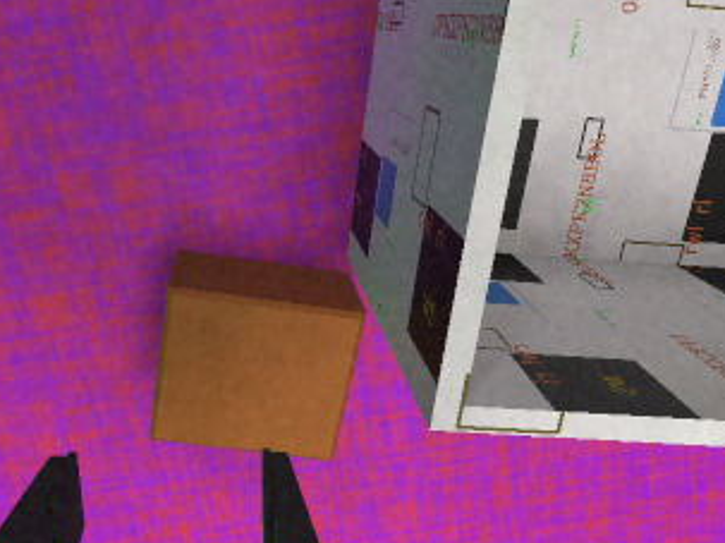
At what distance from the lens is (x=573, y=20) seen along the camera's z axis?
19.0 cm

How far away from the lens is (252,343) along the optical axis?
0.173 meters

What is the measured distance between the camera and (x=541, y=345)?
0.492 ft

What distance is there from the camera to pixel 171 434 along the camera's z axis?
17.8cm

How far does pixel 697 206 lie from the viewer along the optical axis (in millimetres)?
214

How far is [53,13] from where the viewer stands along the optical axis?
168 millimetres

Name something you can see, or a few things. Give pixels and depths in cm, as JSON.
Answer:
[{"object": "bin", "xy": [699, 70], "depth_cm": 20.0}, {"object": "block", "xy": [254, 355], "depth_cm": 17.5}]
